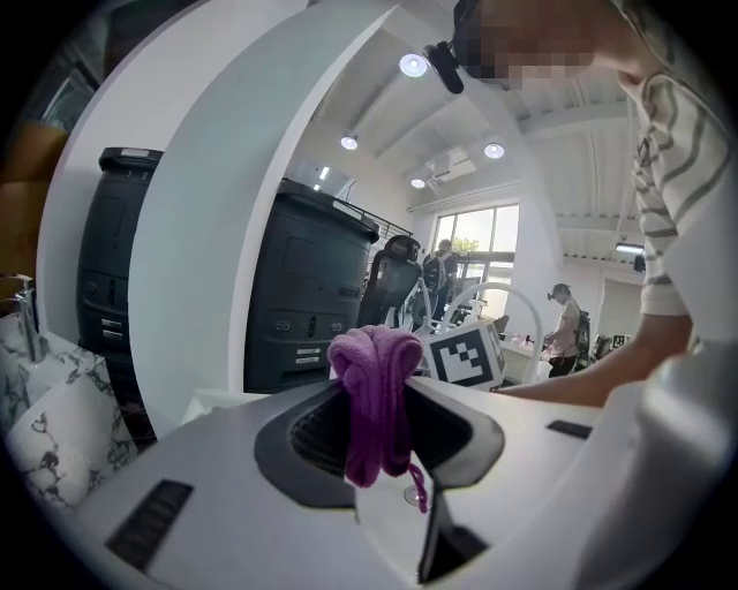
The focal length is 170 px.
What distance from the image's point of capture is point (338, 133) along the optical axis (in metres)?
4.22

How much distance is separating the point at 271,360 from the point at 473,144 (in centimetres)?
604.0

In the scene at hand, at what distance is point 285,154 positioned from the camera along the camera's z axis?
0.33 meters

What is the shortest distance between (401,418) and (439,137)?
6.13 metres

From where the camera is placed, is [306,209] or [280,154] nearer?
[280,154]

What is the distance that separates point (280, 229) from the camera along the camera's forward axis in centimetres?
51.2

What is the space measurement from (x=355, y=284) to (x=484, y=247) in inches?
215.37

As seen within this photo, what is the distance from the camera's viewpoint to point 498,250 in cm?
433.9

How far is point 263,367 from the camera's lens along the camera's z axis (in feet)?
1.79

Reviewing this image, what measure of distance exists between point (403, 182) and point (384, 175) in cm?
82.5

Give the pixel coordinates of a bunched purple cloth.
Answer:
[375, 387]

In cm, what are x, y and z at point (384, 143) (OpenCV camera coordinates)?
(40.4, -477.9, 457.1)

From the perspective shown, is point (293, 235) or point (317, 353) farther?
point (317, 353)

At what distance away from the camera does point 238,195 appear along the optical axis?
22.1 centimetres

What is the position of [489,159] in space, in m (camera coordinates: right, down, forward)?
(3.424, -3.882, 3.763)

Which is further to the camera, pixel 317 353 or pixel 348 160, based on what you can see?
pixel 348 160

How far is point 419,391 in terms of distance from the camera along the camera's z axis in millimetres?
83

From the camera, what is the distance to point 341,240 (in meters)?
0.67
